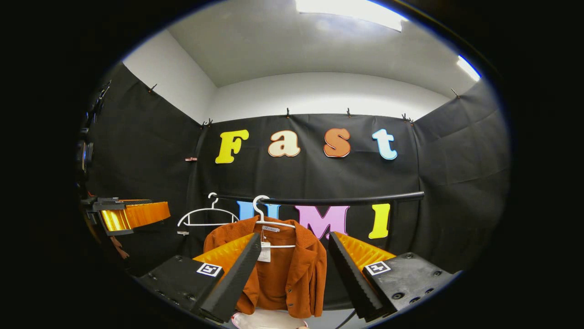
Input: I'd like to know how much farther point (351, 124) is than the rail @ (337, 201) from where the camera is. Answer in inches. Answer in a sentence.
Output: How much farther point (351, 124) is than the rail @ (337, 201) from the camera: 29.3 inches.
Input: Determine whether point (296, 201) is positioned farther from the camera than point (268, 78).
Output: no
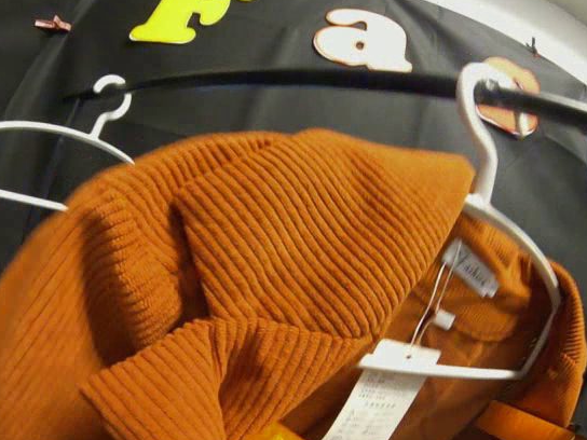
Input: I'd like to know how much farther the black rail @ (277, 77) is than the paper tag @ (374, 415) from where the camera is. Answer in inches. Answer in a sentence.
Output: How much farther the black rail @ (277, 77) is than the paper tag @ (374, 415) from the camera: 2.5 inches.
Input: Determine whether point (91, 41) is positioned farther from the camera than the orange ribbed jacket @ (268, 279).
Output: yes
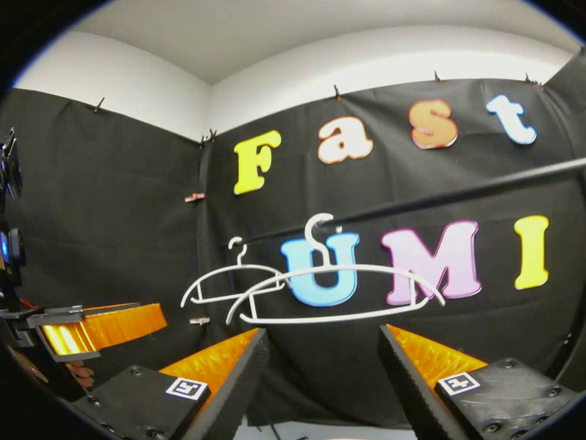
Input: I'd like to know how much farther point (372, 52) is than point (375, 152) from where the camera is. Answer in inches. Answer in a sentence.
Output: How much farther point (372, 52) is than point (375, 152) from the camera: 17.1 inches.
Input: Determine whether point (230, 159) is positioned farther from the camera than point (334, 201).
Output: yes
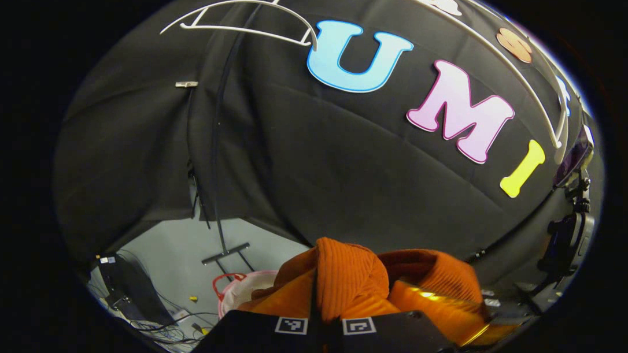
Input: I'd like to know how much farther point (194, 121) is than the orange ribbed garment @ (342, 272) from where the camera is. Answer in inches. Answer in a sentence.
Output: How much farther point (194, 121) is than the orange ribbed garment @ (342, 272) from the camera: 23.2 inches.
